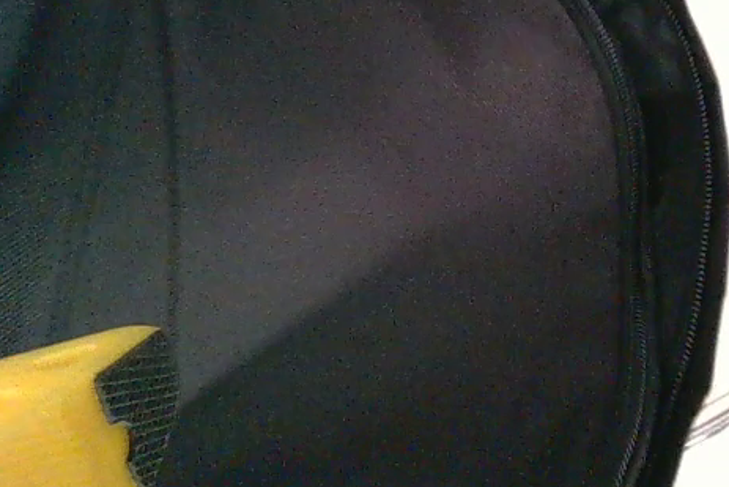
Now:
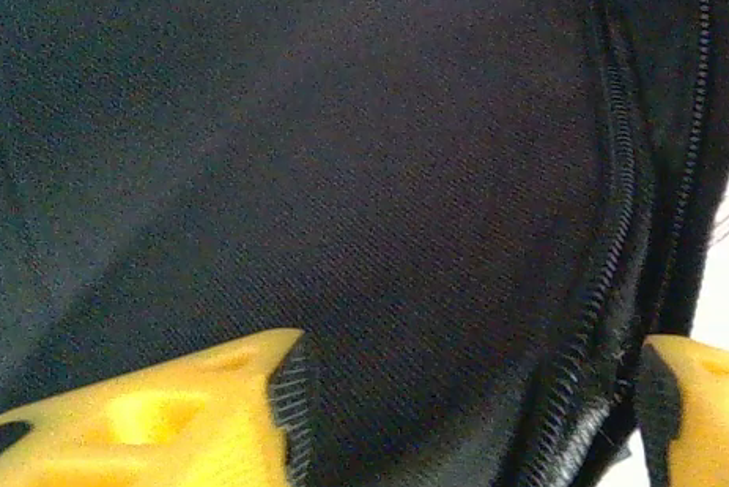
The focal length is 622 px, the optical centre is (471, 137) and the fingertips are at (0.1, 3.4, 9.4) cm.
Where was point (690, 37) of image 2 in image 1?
[692, 273]
